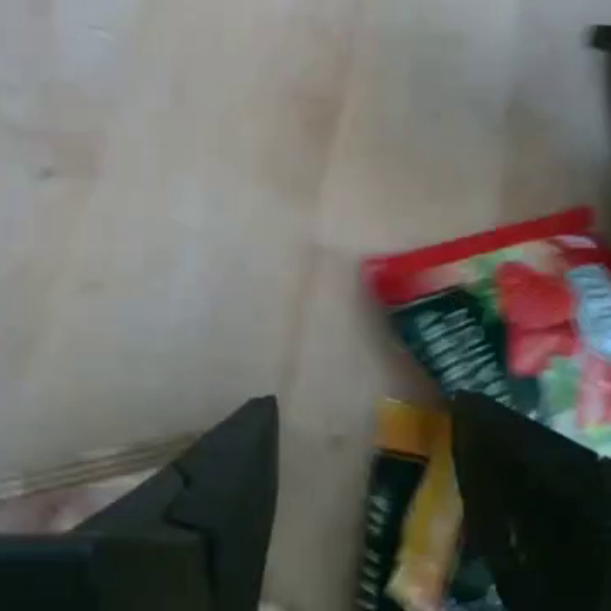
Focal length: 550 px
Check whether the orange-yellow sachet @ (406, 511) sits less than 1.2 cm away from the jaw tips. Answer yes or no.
no
